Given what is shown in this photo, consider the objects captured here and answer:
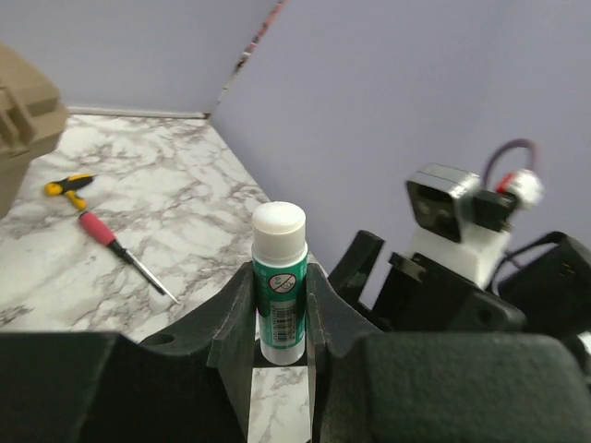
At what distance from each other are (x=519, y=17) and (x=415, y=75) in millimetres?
184

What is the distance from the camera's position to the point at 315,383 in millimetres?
30

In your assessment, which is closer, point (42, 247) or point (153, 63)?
point (42, 247)

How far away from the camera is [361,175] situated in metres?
0.796

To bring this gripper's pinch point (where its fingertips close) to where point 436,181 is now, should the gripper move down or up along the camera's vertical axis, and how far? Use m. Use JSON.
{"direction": "up", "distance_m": 0.046}

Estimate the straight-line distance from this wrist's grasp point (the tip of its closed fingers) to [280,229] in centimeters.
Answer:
3.8

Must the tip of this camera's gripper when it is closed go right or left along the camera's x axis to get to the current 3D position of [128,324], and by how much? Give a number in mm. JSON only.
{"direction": "left", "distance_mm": 219}

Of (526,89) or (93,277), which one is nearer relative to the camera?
(93,277)

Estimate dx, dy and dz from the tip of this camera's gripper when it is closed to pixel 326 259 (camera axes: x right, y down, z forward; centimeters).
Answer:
(7.4, 6.3, 73.2)

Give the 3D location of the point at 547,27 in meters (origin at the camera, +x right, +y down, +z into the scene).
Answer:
(0.405, -0.324, 0.583)

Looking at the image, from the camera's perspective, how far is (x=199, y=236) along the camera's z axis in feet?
2.176

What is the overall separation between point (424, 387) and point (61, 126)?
43.4cm

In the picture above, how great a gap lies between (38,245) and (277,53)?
64.2 cm

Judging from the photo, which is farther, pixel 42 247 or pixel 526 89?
pixel 526 89

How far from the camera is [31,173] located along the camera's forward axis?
1.705 ft

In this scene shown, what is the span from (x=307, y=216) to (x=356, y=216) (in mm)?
127

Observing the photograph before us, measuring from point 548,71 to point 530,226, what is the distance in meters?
0.264

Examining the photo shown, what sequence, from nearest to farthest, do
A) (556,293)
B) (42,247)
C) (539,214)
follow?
1. (556,293)
2. (42,247)
3. (539,214)

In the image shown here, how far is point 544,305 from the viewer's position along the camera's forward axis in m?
0.232

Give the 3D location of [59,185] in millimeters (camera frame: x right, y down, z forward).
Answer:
(-347, -59, 520)

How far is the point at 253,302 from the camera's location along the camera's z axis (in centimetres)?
10.0

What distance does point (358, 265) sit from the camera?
0.251 metres

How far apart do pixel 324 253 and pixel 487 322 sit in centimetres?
69.7

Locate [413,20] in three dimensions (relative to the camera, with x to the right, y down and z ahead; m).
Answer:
(0.218, -0.390, 0.682)

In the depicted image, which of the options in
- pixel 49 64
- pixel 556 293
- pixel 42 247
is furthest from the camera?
pixel 49 64

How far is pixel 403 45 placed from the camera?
70.1cm

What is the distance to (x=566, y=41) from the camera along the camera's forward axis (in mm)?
574
